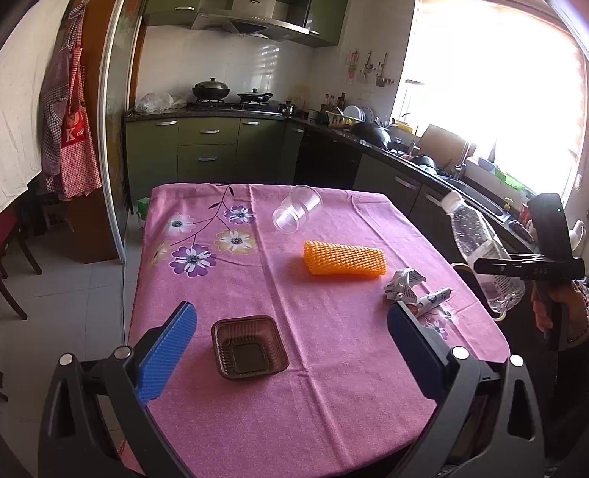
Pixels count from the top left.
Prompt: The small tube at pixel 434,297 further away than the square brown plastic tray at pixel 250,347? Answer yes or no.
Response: yes

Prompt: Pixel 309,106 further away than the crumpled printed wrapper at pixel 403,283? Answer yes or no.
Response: yes

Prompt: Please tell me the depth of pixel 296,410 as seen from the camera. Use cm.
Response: 18.2cm

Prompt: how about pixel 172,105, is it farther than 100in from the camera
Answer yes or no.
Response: no

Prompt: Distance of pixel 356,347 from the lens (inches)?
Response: 10.1in

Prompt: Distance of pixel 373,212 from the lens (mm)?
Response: 590mm

